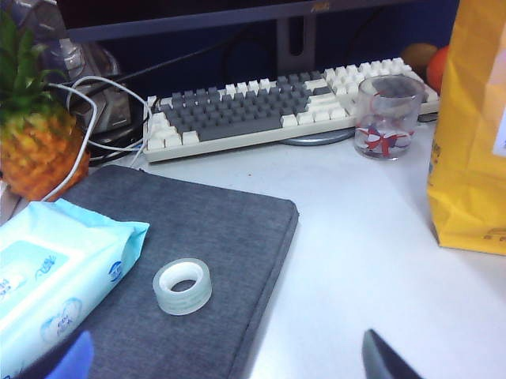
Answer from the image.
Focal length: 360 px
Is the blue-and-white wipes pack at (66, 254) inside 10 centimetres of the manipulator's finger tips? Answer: no
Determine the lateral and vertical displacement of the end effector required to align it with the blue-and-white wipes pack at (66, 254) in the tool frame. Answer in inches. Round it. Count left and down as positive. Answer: (6, 4)
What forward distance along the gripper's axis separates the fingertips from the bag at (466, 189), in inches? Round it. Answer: 9
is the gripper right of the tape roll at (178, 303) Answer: yes
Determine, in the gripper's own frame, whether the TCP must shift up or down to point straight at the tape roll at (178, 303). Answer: down
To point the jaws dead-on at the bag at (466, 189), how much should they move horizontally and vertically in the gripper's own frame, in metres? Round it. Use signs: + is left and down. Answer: (-0.19, 0.07)
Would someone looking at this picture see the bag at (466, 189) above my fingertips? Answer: yes
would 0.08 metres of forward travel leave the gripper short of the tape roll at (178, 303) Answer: yes
